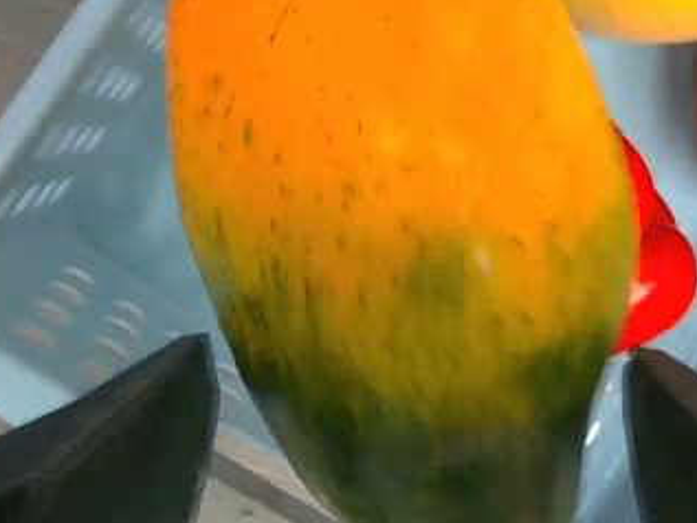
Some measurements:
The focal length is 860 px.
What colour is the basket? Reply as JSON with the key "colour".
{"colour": "light blue"}

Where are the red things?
In the basket, beside the large fruit

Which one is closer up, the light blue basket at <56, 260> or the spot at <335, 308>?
the spot at <335, 308>

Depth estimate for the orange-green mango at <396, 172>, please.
11.0 centimeters

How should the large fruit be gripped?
Hold it gently around its sides with even pressure, so that it doesn't bruise or slip.

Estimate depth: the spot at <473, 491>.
11.9 centimeters

